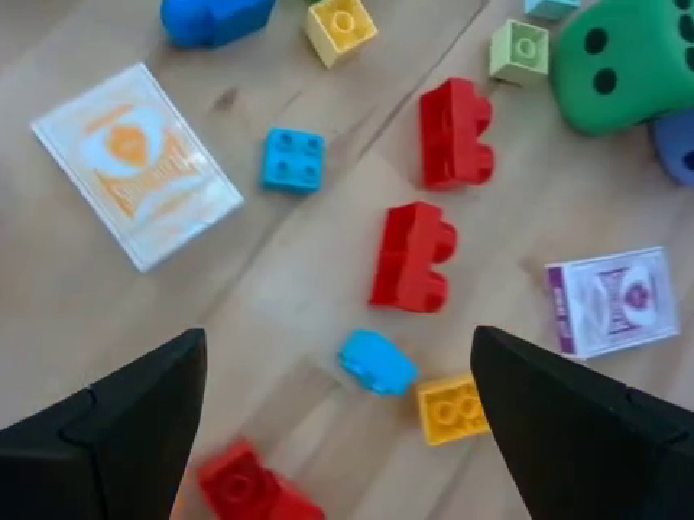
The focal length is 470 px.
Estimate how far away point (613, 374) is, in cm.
34.0
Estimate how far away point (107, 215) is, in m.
0.235
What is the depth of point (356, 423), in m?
0.284
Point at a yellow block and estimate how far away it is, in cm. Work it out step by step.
Pixel: (451, 416)
Opposite edges: (443, 381), (458, 438)
Size in the image = √((458 − 443)² + (438 − 381)²) = 59 px
Real size ≈ 3.6 cm
Depth = focal length × real size ÷ size in the image = 470 × 3.6 ÷ 59 = 28.7 cm
